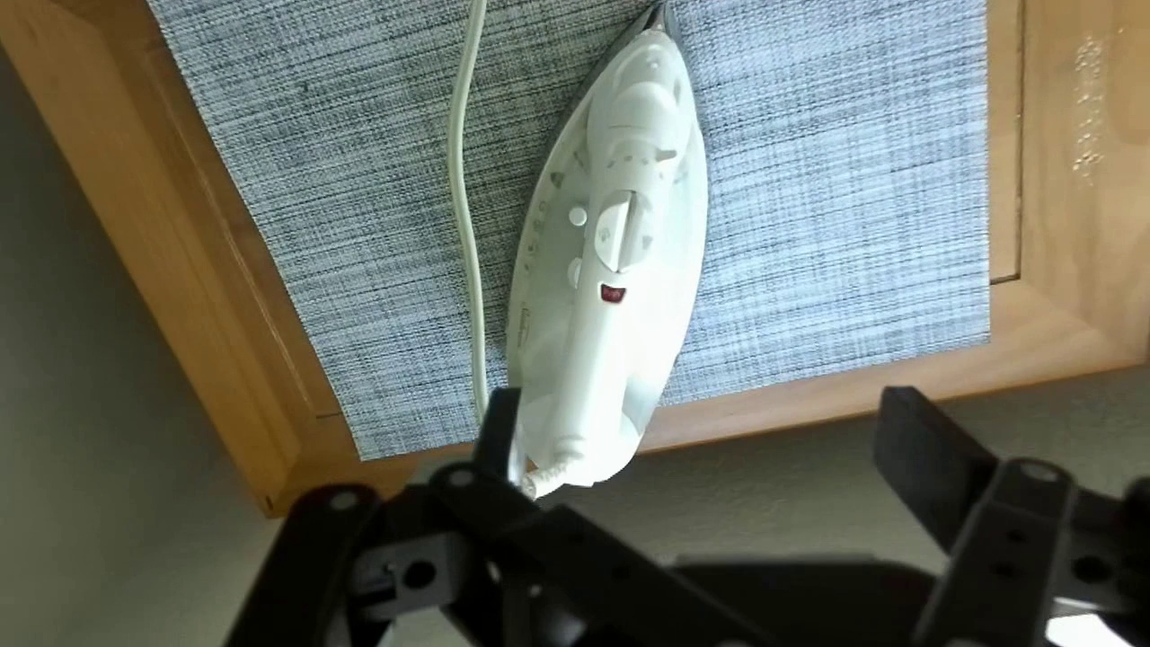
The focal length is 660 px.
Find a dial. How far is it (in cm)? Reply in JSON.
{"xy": [620, 232], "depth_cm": 28.6}
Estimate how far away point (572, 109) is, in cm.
36.4
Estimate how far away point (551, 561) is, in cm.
8.7
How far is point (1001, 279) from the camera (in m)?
0.421
